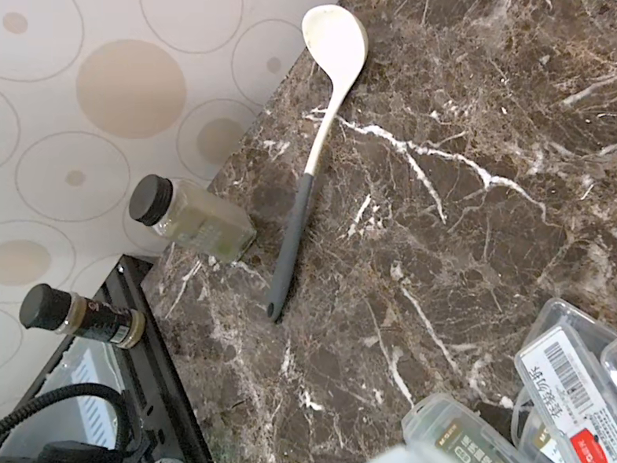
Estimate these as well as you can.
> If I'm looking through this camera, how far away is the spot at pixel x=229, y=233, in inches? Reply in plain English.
The spot at pixel x=229, y=233 is at a depth of 21.9 inches.
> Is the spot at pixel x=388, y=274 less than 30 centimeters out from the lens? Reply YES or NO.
NO.
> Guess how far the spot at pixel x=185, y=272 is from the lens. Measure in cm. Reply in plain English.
The distance from the camera to the spot at pixel x=185, y=272 is 64.2 centimeters.
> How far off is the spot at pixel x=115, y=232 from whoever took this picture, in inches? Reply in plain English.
In camera coordinates, the spot at pixel x=115, y=232 has a depth of 28.4 inches.
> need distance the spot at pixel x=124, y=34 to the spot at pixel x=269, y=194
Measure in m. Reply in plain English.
Going straight from the spot at pixel x=124, y=34 to the spot at pixel x=269, y=194 covers 0.211 meters.
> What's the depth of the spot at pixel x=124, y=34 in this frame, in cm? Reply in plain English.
The spot at pixel x=124, y=34 sits 61.0 centimeters from the camera.
